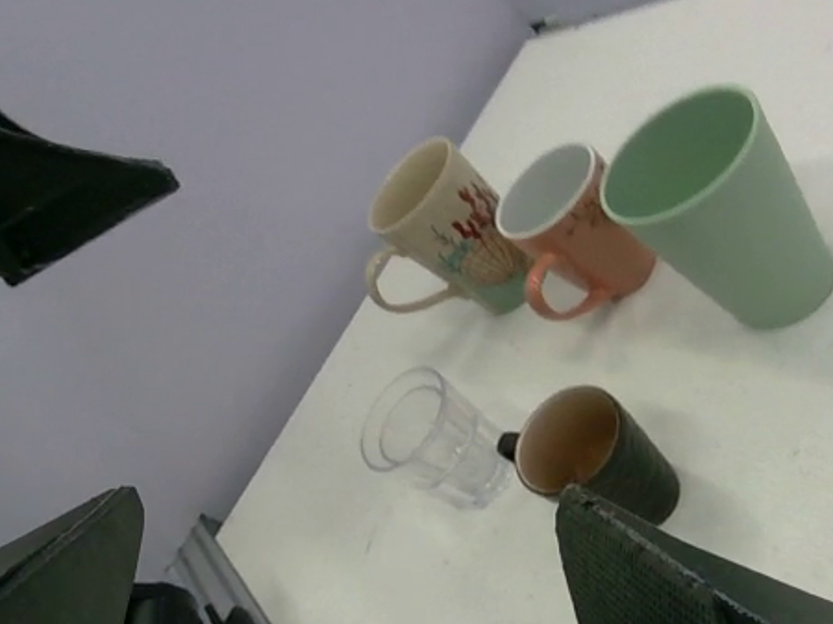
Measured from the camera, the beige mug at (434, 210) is fifty-five centimetres away.
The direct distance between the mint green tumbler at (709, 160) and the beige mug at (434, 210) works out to twenty centimetres.
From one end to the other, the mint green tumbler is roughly fourteen centimetres.
